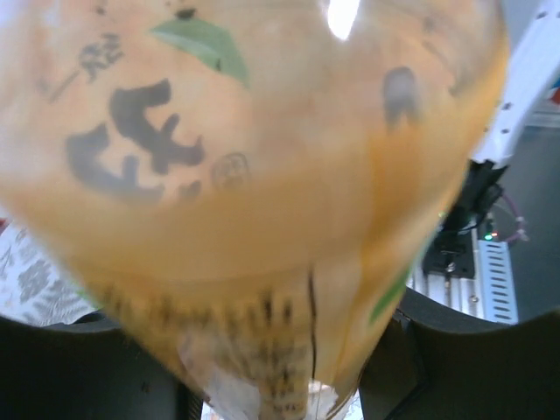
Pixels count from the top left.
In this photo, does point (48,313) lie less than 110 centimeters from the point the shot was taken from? Yep.
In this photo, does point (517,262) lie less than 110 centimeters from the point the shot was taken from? Yep.
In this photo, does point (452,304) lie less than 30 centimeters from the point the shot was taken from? Nope.
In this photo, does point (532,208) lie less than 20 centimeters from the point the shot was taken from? Nope.
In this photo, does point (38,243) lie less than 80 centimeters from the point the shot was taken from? Yep.
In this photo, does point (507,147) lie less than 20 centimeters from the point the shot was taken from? Nope.
